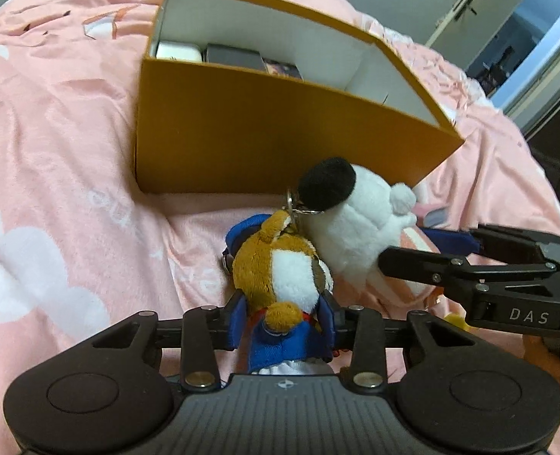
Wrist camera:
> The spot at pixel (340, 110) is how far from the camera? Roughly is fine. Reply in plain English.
The camera is 7 in from the spot at pixel (340, 110).
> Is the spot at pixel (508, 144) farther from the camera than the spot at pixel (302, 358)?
Yes
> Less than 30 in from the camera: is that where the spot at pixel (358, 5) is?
No
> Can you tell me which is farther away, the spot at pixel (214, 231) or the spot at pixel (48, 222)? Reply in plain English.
The spot at pixel (214, 231), I'd say.
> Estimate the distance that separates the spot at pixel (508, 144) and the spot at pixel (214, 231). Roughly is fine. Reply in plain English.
Estimated: 19 in.
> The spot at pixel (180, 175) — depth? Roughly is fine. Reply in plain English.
It's about 8 in away.
